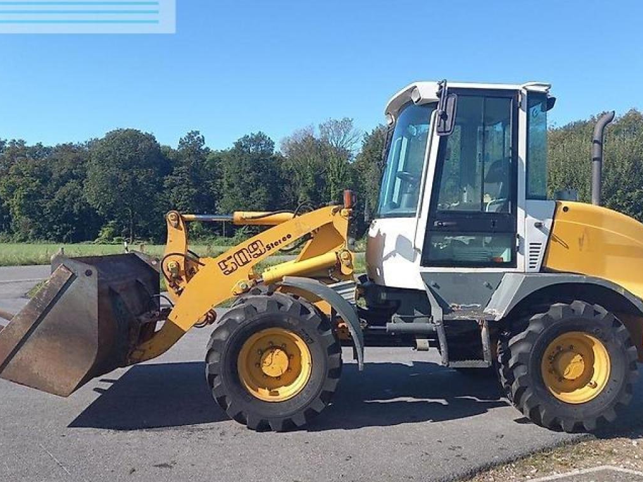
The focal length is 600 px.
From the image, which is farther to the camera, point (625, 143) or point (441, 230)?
point (625, 143)

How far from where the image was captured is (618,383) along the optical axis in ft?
16.7

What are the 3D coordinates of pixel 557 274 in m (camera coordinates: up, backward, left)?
(-0.30, -5.37, -2.11)

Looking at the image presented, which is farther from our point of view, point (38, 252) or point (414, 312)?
point (38, 252)

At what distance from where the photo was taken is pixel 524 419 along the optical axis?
540 centimetres

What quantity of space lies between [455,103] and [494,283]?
5.51 feet

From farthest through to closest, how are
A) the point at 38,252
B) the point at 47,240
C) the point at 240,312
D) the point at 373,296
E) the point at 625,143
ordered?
the point at 47,240
the point at 38,252
the point at 625,143
the point at 373,296
the point at 240,312

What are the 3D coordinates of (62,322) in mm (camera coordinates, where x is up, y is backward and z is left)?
(-659, -4750, 2086)

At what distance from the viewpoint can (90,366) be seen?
4.76 m

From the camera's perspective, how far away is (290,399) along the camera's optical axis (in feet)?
16.5

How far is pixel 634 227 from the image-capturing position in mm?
5550

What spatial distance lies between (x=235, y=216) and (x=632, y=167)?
20.4m

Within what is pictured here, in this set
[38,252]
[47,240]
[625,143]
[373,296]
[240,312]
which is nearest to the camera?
[240,312]

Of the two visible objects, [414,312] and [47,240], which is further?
[47,240]

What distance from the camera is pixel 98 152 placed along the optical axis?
55.2 meters

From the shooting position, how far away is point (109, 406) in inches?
219

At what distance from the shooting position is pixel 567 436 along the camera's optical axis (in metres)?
4.99

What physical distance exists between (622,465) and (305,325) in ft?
8.60

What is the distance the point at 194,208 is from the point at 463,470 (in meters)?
47.9

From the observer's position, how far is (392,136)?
20.0 ft

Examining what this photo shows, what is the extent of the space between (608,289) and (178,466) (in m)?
3.95

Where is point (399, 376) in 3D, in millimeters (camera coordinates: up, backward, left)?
(-1562, -6892, -902)

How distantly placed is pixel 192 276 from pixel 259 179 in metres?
41.7
